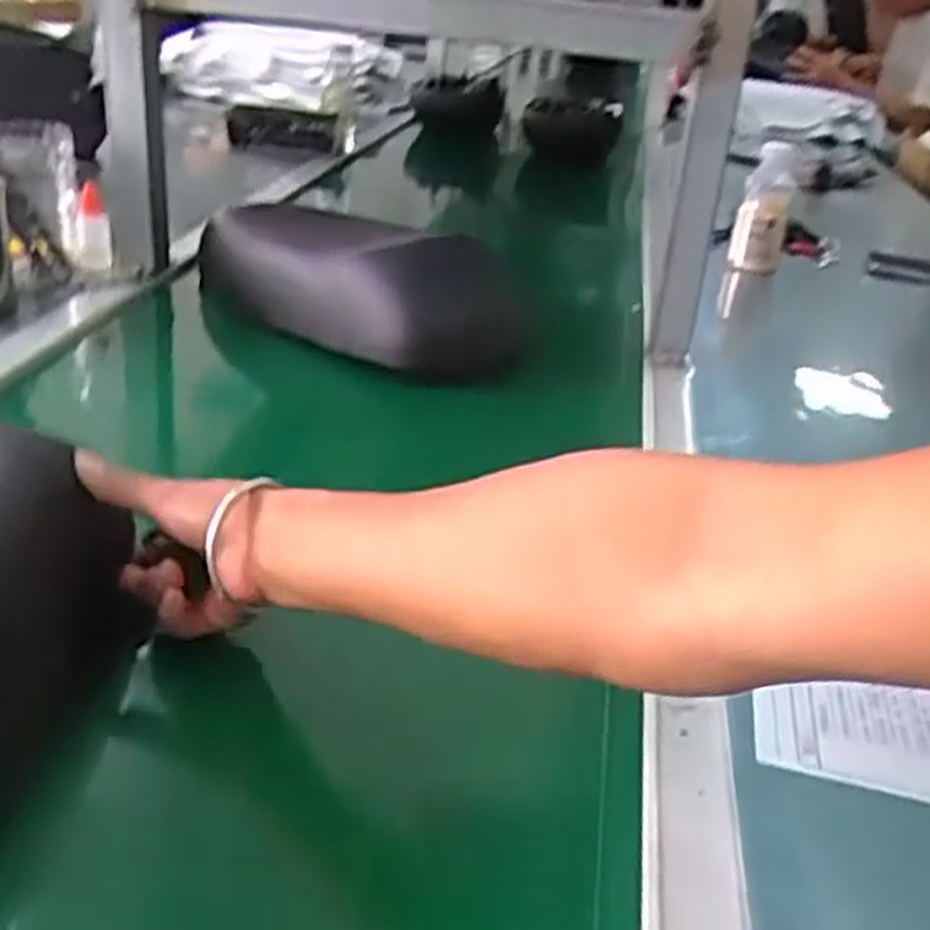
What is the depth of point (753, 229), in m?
1.274
